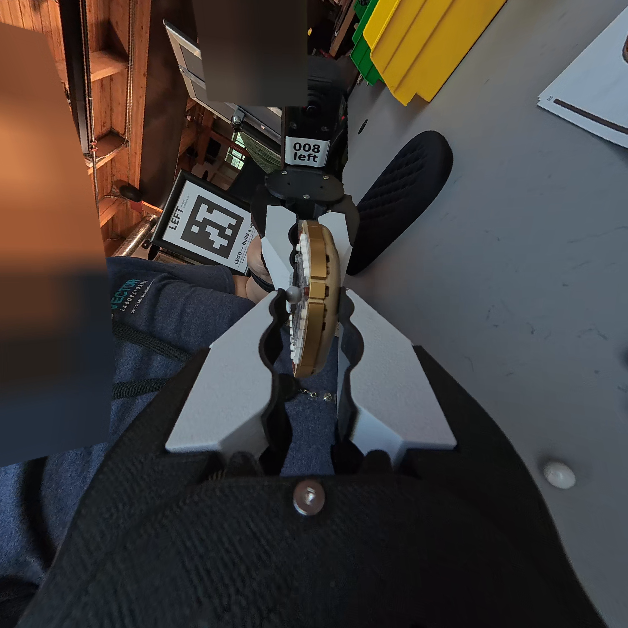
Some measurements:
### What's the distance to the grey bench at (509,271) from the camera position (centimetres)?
17

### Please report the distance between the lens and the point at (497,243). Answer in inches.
7

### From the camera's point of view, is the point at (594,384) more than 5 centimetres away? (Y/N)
Y

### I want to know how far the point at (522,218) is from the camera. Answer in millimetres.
175

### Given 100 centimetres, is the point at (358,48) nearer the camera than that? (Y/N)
Y

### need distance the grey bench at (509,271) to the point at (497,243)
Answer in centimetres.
3

